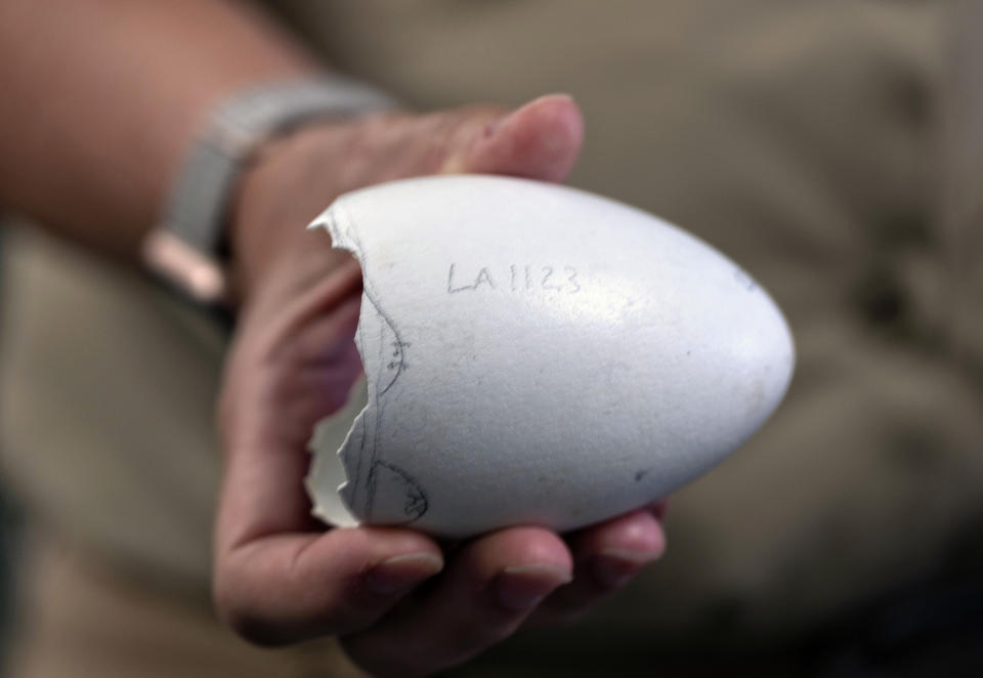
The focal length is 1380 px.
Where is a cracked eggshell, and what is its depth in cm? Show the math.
Location: (537, 359)
Edge pixels: (365, 372), (791, 339)
Size in the image = √((791 − 365)² + (372 − 339)²) = 427 px
True size ≈ 7.8 cm
Depth = focal length × true size / size in the image = 1380 × 7.8 / 427 = 25.2 cm
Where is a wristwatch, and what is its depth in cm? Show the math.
Location: (220, 168)
Edge pixels: (157, 274), (323, 76)
Size in the image = √((323 − 157)² + (274 − 76)²) = 258 px
True size ≈ 6.3 cm
Depth = focal length × true size / size in the image = 1380 × 6.3 / 258 = 33.7 cm
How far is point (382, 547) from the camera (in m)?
0.238
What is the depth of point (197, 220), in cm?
33.0
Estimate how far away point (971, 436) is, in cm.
35.4
